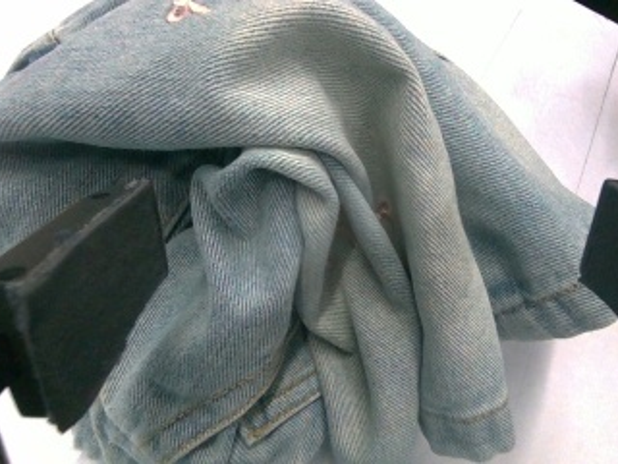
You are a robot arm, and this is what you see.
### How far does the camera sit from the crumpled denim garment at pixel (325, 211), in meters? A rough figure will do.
Approx. 0.10 m.

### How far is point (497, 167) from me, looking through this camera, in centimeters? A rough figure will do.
Approx. 13 cm.

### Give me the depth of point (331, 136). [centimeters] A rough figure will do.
Approx. 10 cm.

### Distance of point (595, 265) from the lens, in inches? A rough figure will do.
Approx. 3 in.

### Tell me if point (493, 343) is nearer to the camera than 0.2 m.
Yep.

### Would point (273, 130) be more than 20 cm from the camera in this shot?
Nope.

